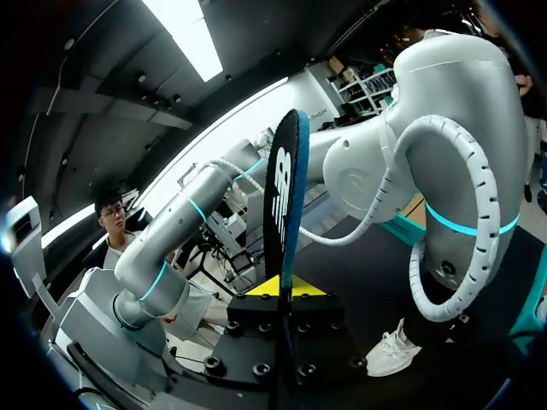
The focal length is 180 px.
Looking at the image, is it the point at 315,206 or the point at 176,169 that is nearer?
the point at 315,206

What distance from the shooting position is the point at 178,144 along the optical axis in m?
4.01

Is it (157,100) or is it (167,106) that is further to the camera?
(167,106)

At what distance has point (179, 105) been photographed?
3.16 metres

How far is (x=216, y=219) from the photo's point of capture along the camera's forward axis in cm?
209.1

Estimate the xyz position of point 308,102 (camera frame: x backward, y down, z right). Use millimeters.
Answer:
(-4166, -2864, 558)

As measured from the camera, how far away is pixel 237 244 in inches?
85.89

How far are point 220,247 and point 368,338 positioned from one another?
91.42 inches

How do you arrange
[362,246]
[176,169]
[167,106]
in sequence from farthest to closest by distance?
[176,169], [167,106], [362,246]

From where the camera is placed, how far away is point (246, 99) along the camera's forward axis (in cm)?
389.2

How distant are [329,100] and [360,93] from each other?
2.993 ft

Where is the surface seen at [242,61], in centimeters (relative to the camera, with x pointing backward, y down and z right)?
(-308.5, -355.7, -106.9)

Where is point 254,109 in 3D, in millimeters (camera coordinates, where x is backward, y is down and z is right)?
(-4088, -2605, -852)

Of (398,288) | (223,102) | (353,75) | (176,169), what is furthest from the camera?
(176,169)

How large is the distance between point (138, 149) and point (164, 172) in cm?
106.4

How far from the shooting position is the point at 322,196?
128.0 cm

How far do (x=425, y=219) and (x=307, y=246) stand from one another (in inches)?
22.77

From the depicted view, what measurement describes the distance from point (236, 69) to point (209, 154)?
7.736 ft

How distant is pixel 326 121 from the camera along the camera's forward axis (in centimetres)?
438.4

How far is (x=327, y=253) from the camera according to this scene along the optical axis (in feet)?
2.53

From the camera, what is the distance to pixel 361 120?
9.878ft

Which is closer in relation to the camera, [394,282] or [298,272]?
[394,282]

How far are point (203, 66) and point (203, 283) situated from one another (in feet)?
11.60
